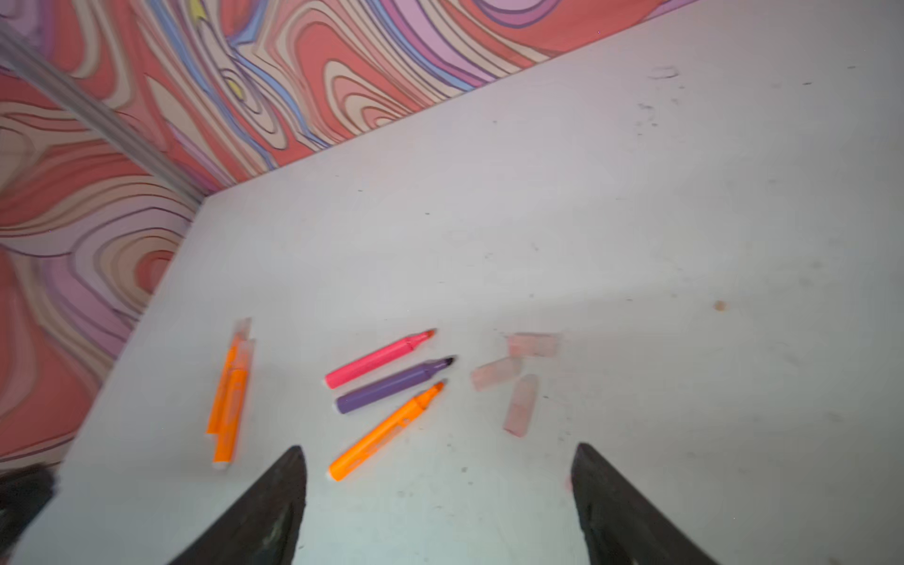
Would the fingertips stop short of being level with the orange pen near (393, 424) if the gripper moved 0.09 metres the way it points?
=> Yep
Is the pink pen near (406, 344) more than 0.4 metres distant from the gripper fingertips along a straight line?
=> Nope
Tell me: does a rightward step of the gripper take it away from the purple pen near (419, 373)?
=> Yep
